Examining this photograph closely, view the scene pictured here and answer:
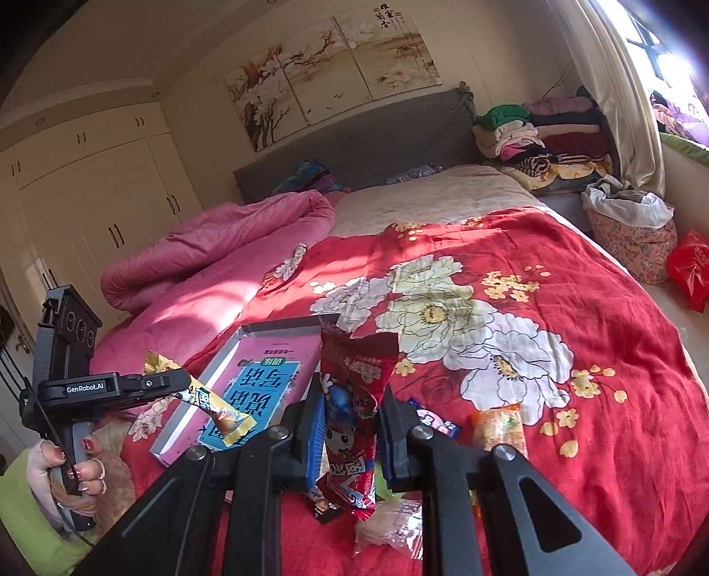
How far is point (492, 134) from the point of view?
4.074 ft

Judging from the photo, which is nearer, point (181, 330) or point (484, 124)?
point (181, 330)

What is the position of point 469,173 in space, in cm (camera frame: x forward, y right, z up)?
(124.4, 64.2, 74.5)

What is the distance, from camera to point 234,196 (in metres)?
2.488

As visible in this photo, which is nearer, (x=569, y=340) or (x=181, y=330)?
(x=569, y=340)

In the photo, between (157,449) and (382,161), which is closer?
(157,449)

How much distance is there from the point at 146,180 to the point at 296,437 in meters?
3.078

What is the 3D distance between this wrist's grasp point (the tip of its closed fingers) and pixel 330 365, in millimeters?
31

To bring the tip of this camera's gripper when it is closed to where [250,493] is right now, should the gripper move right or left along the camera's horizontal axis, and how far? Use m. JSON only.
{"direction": "left", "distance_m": 0.026}

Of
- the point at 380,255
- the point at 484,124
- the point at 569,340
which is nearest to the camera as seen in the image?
the point at 569,340

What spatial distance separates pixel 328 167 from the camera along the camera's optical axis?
195.7 centimetres

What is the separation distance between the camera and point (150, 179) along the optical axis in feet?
6.505

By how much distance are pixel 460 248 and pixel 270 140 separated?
2356mm

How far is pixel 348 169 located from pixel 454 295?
189.1 cm

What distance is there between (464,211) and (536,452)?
29.52 inches

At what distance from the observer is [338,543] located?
6.45 inches

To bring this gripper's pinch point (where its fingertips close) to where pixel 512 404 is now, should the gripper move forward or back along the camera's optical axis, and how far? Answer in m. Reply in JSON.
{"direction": "forward", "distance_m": 0.072}

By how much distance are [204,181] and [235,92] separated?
3.452 ft

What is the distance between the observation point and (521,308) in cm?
29.7

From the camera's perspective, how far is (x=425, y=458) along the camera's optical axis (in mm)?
70

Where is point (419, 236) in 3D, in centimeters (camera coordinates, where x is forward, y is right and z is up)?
(61.5, 16.1, 17.5)

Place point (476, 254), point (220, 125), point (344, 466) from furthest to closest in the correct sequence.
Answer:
point (220, 125) → point (476, 254) → point (344, 466)

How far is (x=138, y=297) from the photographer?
0.777 m

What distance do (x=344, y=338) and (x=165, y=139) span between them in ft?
11.456

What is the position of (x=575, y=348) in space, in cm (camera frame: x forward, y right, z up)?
(21.7, 24.1, -4.1)

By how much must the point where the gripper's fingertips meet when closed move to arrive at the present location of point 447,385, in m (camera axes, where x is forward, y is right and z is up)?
(0.125, 0.095, -0.039)

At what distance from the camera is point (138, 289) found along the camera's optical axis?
0.769m
